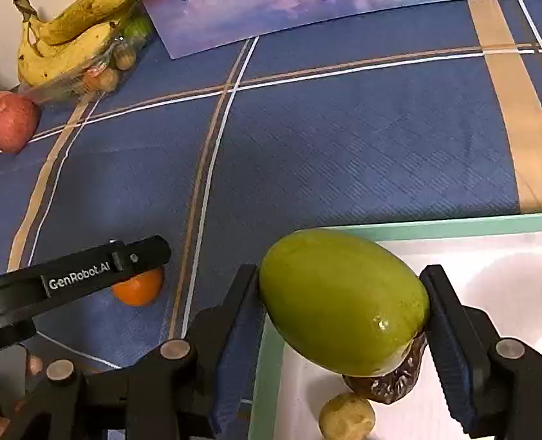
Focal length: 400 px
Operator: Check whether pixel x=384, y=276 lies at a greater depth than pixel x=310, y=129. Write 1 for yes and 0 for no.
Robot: 0
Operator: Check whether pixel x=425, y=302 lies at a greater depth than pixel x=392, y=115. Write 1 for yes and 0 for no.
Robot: 0
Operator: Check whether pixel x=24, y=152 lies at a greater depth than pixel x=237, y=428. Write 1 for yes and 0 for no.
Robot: 1
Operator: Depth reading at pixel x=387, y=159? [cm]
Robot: 22.1 cm
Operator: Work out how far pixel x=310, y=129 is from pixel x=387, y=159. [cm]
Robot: 6.0 cm
